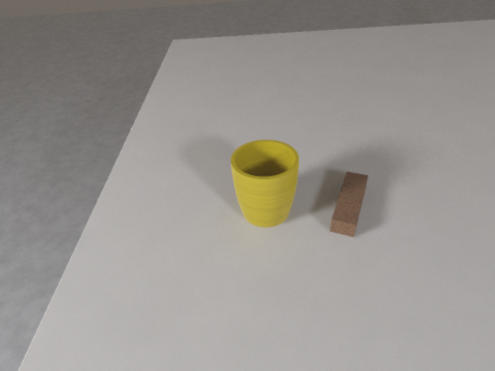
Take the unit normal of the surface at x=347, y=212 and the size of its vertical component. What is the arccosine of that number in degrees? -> 0
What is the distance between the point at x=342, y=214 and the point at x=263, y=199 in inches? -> 3.5
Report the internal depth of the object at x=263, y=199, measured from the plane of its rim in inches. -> 2.6
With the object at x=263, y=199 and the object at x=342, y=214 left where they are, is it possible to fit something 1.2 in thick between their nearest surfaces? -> Yes
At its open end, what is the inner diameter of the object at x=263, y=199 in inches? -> 2.5
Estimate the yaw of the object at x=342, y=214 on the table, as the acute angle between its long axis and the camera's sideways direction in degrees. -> 68
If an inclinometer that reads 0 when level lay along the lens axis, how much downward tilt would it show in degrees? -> 40
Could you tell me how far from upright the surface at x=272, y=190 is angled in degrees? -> 2
